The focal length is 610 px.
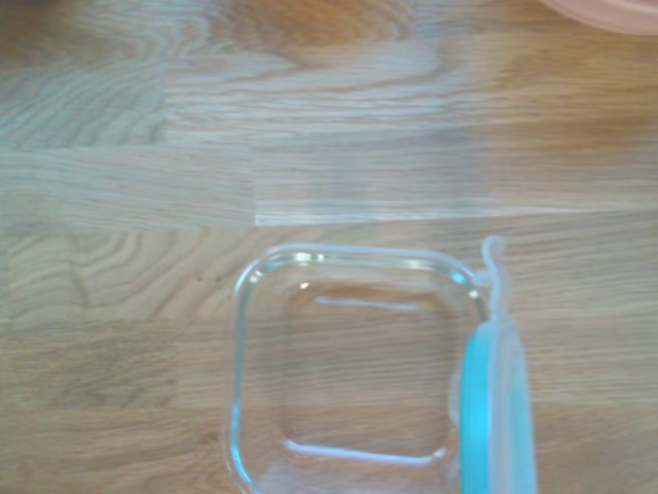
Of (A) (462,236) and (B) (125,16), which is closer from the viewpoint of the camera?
(A) (462,236)

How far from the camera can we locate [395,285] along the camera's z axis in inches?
13.67

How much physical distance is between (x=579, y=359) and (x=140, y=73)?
300 mm

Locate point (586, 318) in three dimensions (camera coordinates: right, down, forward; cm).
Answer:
(13.5, 3.7, 33.6)

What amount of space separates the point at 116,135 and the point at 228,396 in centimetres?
16.8

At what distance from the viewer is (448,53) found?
354 millimetres

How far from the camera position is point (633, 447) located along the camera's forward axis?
329mm

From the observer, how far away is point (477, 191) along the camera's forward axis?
1.137 ft

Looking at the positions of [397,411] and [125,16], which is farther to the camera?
[125,16]

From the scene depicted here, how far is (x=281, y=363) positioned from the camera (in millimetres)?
351

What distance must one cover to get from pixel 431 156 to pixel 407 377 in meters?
0.125

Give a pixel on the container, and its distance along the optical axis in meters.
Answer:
(340, 371), 0.347 meters

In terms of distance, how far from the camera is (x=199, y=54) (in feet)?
1.209

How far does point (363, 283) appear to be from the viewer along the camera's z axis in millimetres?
349

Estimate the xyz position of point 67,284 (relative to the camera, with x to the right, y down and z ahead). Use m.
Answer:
(-0.160, 0.020, 0.367)

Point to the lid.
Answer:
[495,413]

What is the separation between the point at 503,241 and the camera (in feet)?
1.126

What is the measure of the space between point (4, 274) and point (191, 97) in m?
0.154
